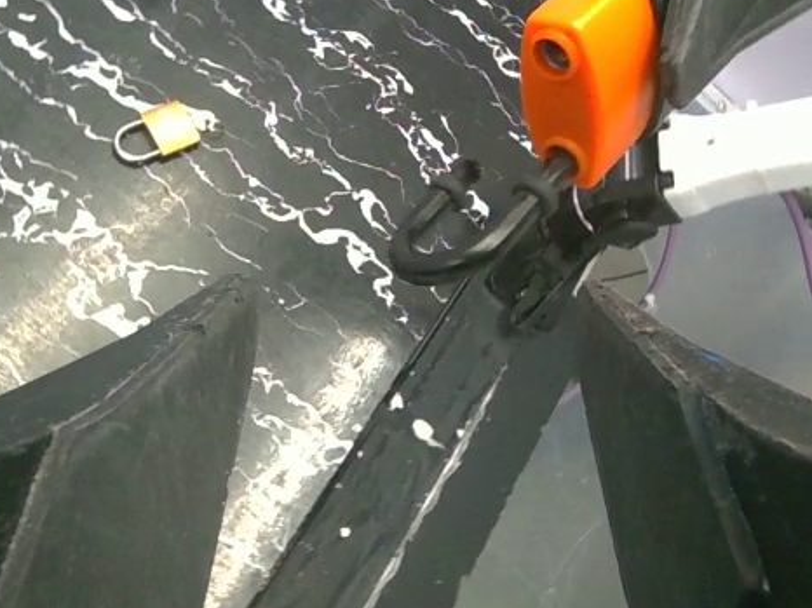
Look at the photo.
Q: is the gripper right of the padlock @ (x=591, y=65)
Options: No | Yes
A: No
Q: What's the remaining forward stroke to the padlock @ (x=591, y=65)?
A: 3 cm
